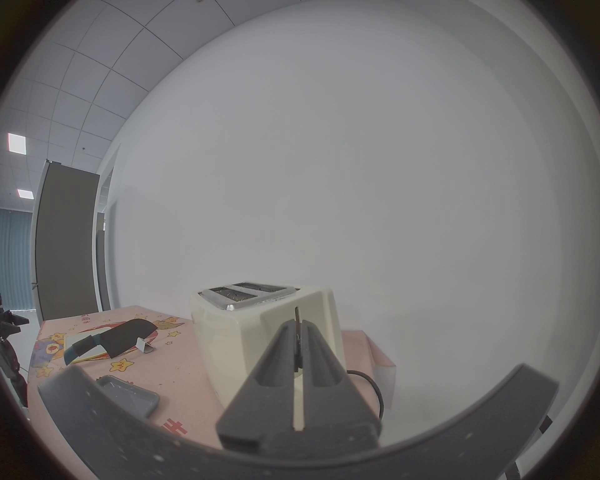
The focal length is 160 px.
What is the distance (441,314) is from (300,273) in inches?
13.94

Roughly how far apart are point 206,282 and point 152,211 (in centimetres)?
52.6

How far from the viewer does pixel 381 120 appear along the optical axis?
346 millimetres

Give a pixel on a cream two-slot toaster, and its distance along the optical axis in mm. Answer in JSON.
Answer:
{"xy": [250, 337], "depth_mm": 100}

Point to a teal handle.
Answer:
(72, 354)

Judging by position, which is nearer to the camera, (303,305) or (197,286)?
(303,305)

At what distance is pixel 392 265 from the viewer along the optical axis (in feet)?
1.07

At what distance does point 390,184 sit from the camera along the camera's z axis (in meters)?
0.33

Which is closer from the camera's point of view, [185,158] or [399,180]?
[399,180]

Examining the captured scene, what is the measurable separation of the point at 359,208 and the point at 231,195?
0.37m

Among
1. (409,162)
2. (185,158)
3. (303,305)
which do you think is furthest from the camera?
(185,158)

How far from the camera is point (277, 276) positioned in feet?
1.33

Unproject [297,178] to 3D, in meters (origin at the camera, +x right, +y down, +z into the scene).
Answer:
(-0.006, -0.158, 0.408)

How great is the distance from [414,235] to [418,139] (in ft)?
0.81

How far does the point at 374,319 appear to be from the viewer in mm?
335

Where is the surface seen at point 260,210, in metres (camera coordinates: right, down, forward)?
(-0.108, -0.080, 0.435)

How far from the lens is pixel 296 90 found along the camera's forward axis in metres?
0.43

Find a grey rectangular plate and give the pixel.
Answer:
(127, 394)

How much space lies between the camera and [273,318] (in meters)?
0.12

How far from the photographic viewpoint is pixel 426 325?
11.48 inches
